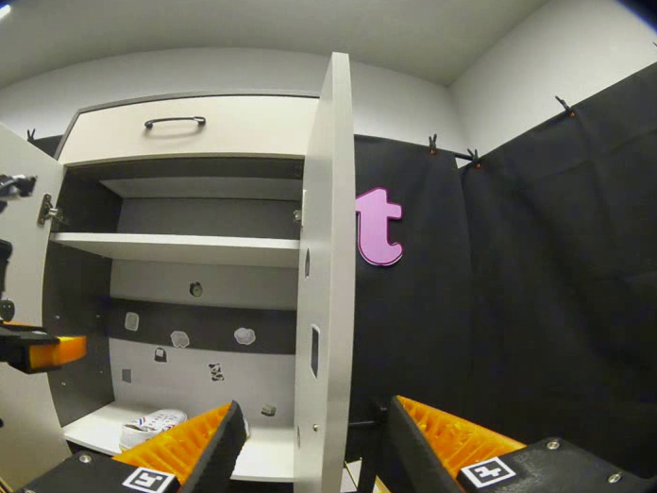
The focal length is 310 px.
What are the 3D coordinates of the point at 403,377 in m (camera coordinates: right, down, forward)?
(0.245, 0.465, 0.854)

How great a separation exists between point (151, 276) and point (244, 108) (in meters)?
0.508

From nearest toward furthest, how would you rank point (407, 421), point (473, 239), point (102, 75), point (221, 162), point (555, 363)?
point (407, 421) < point (221, 162) < point (555, 363) < point (473, 239) < point (102, 75)

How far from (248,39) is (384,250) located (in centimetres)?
210.9

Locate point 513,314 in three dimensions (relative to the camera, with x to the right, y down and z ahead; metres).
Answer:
(0.619, 0.240, 0.840)

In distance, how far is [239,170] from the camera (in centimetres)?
52.9

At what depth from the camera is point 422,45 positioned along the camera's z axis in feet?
5.767

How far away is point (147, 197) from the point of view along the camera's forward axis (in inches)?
27.13

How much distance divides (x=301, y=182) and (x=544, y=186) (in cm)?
80.9

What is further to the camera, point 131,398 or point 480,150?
point 480,150

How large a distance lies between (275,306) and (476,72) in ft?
7.873

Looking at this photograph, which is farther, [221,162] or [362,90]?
[362,90]

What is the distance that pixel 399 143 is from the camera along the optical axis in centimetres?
112.1

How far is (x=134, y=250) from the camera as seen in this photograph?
1.701 ft

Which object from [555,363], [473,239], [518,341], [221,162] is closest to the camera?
[221,162]

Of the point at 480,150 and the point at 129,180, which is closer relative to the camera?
the point at 129,180

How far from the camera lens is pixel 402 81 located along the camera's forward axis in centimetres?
203.7

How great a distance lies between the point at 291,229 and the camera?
0.768m

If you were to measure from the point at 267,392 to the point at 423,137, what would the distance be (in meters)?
1.936

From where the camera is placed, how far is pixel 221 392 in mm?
642

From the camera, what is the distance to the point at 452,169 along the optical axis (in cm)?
113.5

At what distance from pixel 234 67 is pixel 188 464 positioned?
91.66 inches

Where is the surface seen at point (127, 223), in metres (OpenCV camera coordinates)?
(-0.524, -0.078, 0.666)
